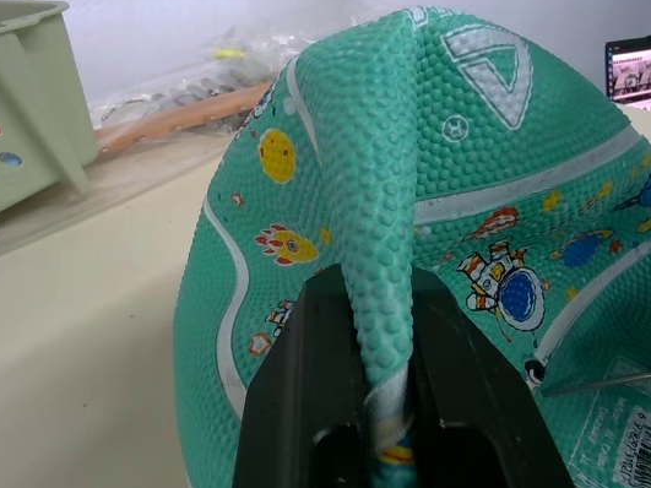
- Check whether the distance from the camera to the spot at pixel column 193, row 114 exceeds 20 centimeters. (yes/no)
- Yes
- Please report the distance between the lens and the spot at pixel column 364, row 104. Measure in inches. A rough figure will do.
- Depth: 3 inches.
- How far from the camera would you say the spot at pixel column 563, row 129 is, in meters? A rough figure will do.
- Roughly 0.11 meters.
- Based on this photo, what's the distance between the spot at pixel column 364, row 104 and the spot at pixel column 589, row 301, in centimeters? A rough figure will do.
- Approximately 11 centimeters.
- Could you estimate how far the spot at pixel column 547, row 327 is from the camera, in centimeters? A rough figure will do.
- The depth is 14 centimeters.
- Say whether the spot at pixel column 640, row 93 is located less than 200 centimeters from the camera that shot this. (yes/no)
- Yes
